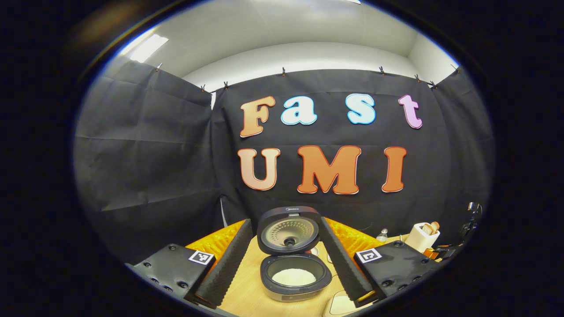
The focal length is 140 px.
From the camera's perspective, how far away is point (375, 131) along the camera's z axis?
0.68m

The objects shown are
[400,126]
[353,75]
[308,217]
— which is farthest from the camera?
[353,75]

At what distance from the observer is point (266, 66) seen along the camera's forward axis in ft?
3.16

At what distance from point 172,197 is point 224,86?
1141mm

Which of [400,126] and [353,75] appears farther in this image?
[353,75]

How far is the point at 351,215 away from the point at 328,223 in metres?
0.76

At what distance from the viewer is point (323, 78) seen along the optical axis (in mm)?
795

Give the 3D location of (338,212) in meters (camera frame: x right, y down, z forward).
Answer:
(0.330, 0.352, 0.750)

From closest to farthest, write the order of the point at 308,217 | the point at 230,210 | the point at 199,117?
the point at 308,217, the point at 199,117, the point at 230,210

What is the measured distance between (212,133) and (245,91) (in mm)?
482

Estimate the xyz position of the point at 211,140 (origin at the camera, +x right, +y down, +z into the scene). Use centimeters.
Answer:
(-60.4, -19.9, 106.8)

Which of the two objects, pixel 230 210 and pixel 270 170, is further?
pixel 230 210

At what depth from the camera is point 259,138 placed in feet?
3.01

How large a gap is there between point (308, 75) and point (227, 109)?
707 mm

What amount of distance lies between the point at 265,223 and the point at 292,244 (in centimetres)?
16.0

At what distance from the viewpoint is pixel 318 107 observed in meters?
0.80

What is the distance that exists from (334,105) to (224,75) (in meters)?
1.11

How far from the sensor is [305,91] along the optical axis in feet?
2.75

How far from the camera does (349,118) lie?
0.73 meters

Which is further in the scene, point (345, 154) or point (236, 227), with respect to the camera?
point (345, 154)

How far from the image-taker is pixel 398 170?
632 millimetres

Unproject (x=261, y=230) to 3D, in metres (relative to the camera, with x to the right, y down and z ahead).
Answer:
(-0.066, 0.244, 0.380)

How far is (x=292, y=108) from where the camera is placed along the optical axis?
2.820 feet
